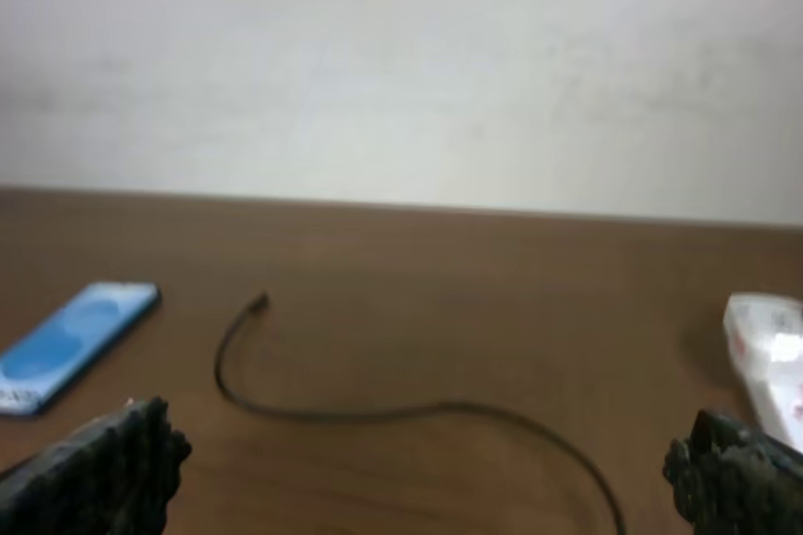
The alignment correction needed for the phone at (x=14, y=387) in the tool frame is 31.2 centimeters to the left and 19.7 centimeters down.
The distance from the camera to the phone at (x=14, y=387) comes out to 39.6 centimeters.
